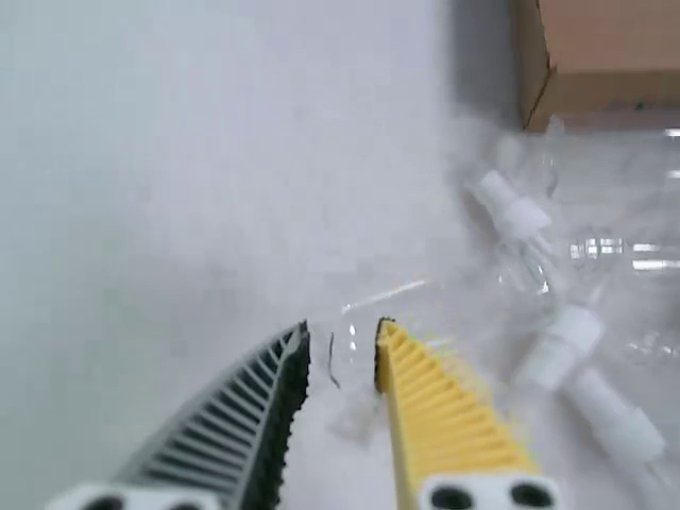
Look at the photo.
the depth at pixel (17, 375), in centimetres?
25.7
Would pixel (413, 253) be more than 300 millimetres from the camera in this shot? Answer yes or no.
No
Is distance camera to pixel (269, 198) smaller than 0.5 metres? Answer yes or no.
Yes
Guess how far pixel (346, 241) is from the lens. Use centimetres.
24.4
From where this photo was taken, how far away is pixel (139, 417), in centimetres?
23.7
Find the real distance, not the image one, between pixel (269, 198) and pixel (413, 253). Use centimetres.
8.4
